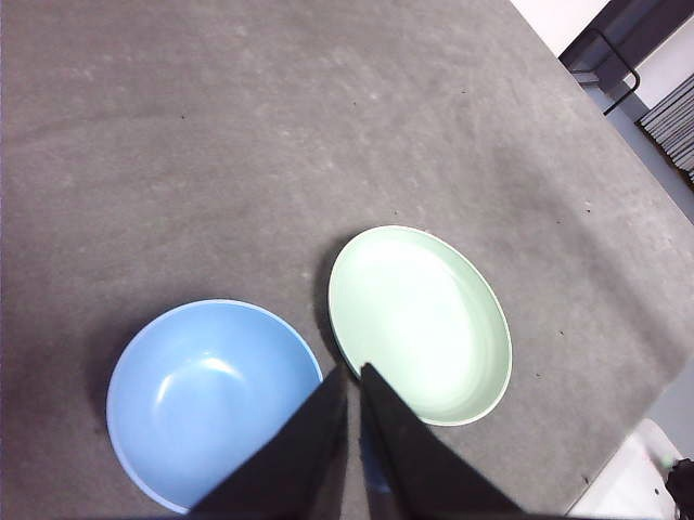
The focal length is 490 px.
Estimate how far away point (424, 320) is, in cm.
48.3
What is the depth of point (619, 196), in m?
0.819
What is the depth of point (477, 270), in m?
0.566
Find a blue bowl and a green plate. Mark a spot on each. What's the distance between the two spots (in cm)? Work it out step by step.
Blue bowl: at (208, 381), depth ≈ 35.9 cm
Green plate: at (415, 313), depth ≈ 48.2 cm
Offset in the image plane ≈ 17.0 cm
Depth offset = 48.2 - 35.9 = 12.3 cm
Straight-line distance = √(offset in the image plane² + depth offset²) = √(17.0² + 12.3²) = 21.0 cm
